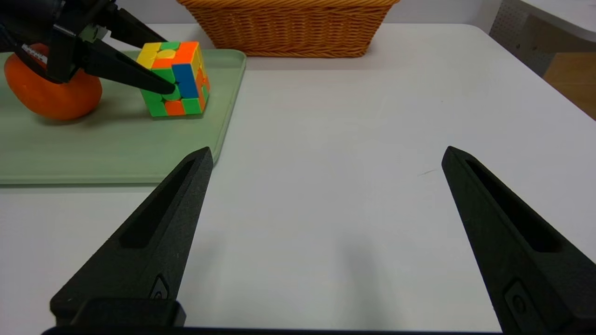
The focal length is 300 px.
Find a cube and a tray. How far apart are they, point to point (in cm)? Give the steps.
Cube: at (172, 58), depth ≈ 29.1 cm
Tray: at (118, 147), depth ≈ 29.3 cm
Offset in the image plane ≈ 10.1 cm
Depth offset = 29.3 - 29.1 = 0.2 cm
Total distance = sqrt(offset in the image plane^2 + depth offset^2) = sqrt(10.1^2 + 0.2^2) = 10.1 cm
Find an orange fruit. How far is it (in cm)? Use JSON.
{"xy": [63, 101], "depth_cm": 29.9}
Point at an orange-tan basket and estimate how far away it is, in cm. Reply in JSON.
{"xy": [276, 28], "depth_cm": 41.0}
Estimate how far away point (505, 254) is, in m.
0.08
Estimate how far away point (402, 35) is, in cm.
52.0
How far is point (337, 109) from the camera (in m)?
0.35
